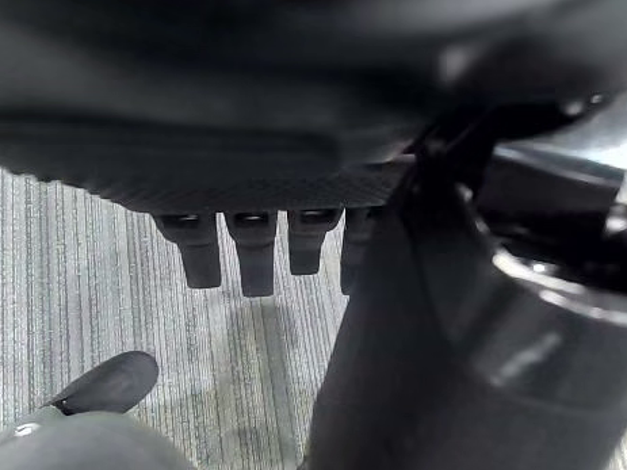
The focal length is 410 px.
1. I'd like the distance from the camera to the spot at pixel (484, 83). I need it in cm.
5.7 centimetres.
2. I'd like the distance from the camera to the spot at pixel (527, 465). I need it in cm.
5.4 centimetres.
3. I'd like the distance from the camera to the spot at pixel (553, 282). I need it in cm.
5.1 centimetres.
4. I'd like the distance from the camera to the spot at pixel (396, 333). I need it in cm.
6.4 centimetres.
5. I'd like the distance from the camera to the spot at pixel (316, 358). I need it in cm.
62.4 centimetres.
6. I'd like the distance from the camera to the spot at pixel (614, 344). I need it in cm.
4.9 centimetres.
